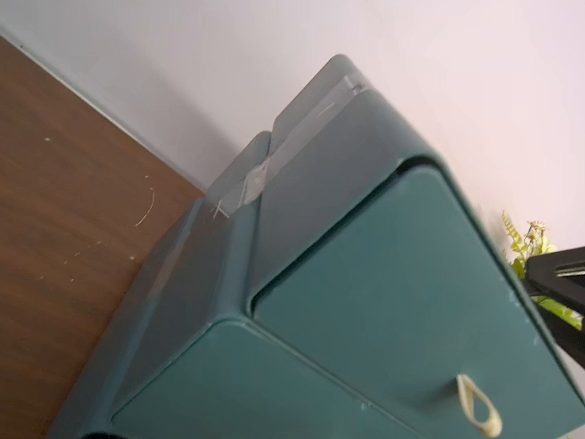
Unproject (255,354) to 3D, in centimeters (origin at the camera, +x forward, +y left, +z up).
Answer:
(11.9, 1.2, -4.4)

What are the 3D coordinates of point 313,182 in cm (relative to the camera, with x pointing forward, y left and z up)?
(12.8, -0.9, 1.2)

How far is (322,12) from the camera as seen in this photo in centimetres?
41.5

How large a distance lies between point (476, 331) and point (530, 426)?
0.287 feet

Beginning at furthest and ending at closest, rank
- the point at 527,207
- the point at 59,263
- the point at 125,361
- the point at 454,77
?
the point at 527,207
the point at 454,77
the point at 59,263
the point at 125,361

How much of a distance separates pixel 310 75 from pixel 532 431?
16.10 inches

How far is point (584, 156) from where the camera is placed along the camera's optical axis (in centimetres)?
52.0

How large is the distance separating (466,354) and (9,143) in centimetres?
34.4

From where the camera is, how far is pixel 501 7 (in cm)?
41.2

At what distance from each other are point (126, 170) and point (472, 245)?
0.366m

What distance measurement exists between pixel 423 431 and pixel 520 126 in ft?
1.640

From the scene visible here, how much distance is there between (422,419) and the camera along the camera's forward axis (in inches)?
5.56

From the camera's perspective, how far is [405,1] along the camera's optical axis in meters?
0.409

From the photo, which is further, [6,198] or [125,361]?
[6,198]

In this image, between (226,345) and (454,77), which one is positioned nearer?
(226,345)

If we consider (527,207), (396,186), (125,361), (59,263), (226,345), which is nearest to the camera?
(396,186)

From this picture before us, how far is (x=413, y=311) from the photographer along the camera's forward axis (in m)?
0.112

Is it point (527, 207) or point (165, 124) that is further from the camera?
point (527, 207)

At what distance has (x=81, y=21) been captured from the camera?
0.414 m

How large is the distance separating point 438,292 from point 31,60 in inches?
17.10

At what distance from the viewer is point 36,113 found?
0.355 metres

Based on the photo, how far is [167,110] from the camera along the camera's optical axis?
1.503 ft

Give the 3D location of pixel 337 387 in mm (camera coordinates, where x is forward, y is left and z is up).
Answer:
(129, -18, -62)
